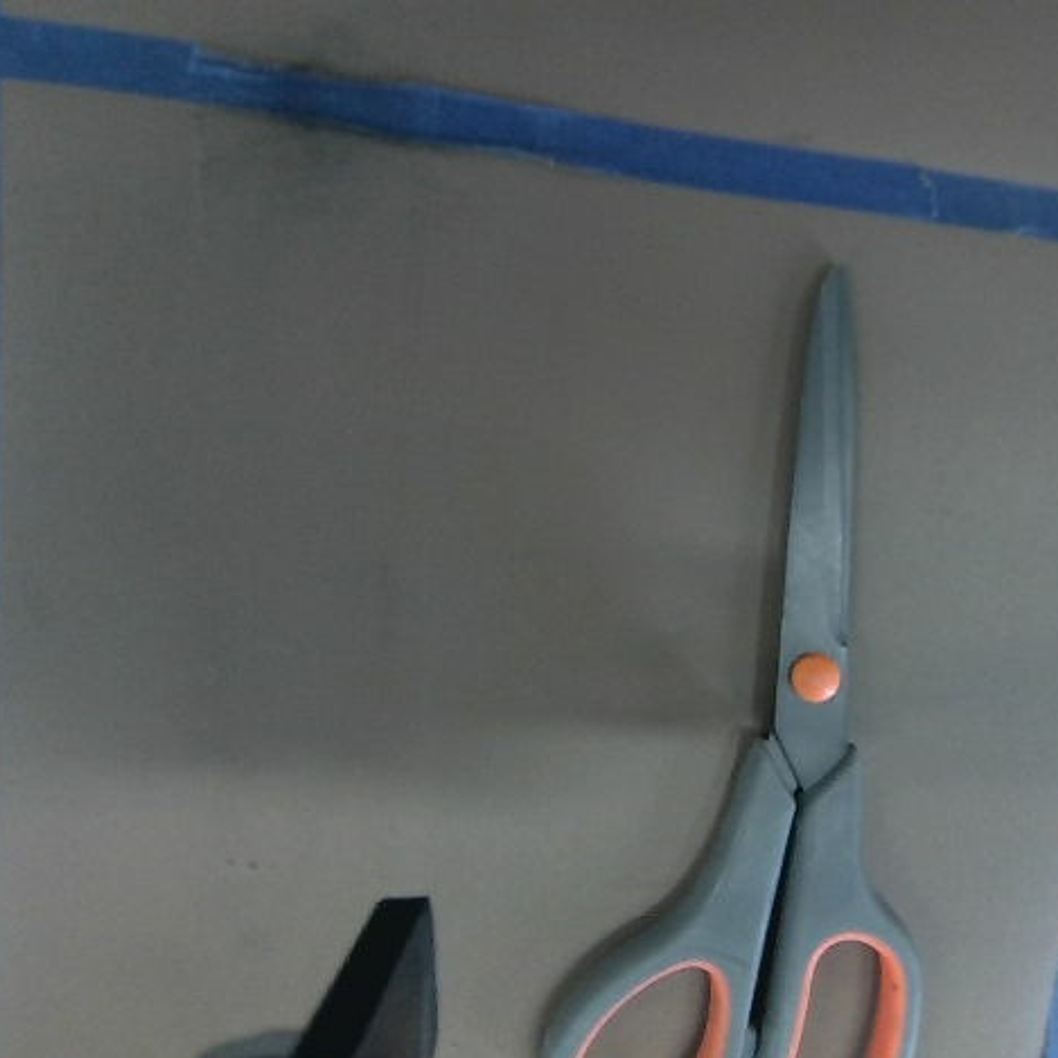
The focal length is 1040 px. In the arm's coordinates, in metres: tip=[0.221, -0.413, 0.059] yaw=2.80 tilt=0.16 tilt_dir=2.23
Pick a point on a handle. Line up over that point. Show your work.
Handle: at (831, 907)
Spot straight below the gripper: (686, 766)
Error right in the picture ≈ 0.030 m
Error up in the picture ≈ -0.032 m
Picture right, in the arm's axes = (cos(yaw), sin(yaw)) = (cos(2.80), sin(2.80)) = (-0.942, 0.335)
Picture up, in the arm's axes = (-sin(yaw), cos(yaw)) = (-0.335, -0.942)
Move = error right × picture right + error up × picture up = 0.030 × (-0.942, 0.335) + (-0.032) × (-0.335, -0.942) = (-0.018, 0.040) m
Goal = tip + move = (0.221, -0.413) + (-0.018, 0.040) = (0.203, -0.373) m
Distance to move = √((-0.018)² + 0.040²) = 0.044 m
Lined up to begin with (within 0.02 m)? 0.044 ≥ 0.02, so no
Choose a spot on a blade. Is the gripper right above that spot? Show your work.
Blade: at (810, 732)
Spot straight below the gripper: (686, 766)
Error right in the picture ≈ 0.026 m
Error up in the picture ≈ 0.007 m
Picture right, in the arm's axes = (cos(yaw), sin(yaw)) = (cos(2.80), sin(2.80)) = (-0.942, 0.335)
Picture up, in the arm's axes = (-sin(yaw), cos(yaw)) = (-0.335, -0.942)
Move = error right × picture right + error up × picture up = 0.026 × (-0.942, 0.335) + 0.007 × (-0.335, -0.942) = (-0.027, 0.002) m
Goal = tip + move = (0.221, -0.413) + (-0.027, 0.002) = (0.194, -0.411) m
Distance to move = √((-0.027)² + 0.002²) = 0.027 m
Lined up (within 0.02 m)? 0.027 ≥ 0.02, so no
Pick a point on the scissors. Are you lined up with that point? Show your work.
Scissors: at (781, 892)
Spot straight below the gripper: (686, 766)
Error right in the picture ≈ 0.020 m
Error up in the picture ≈ -0.030 m
Picture right, in the arm's axes = (cos(yaw), sin(yaw)) = (cos(2.80), sin(2.80)) = (-0.942, 0.335)
Picture up, in the arm's axes = (-sin(yaw), cos(yaw)) = (-0.335, -0.942)
Move = error right × picture right + error up × picture up = 0.020 × (-0.942, 0.335) + (-0.030) × (-0.335, -0.942) = (-0.009, 0.035) m
Goal = tip + move = (0.221, -0.413) + (-0.009, 0.035) = (0.212, -0.378) m
Distance to move = √((-0.009)² + 0.035²) = 0.036 m
Lined up (within 0.02 m)? 0.036 ≥ 0.02, so no
